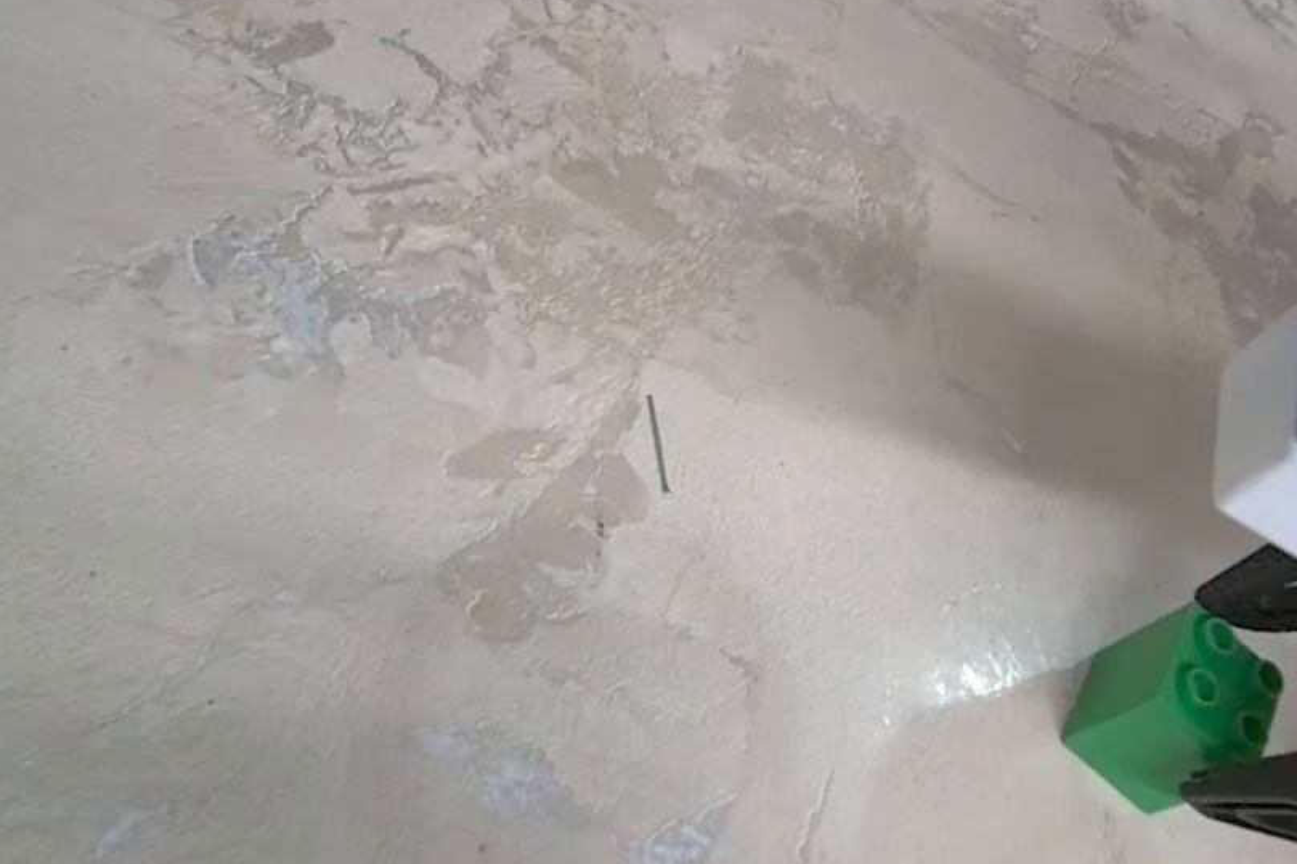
Question: Could you tell me whether the green brick seen at (1179, 697) would fit into a gap 7.6 centimetres wide?
Answer: Yes.

Question: Estimate the camera's range to the green brick seen at (1179, 697). Use cm. Roughly is fine.
Answer: ~26 centimetres.

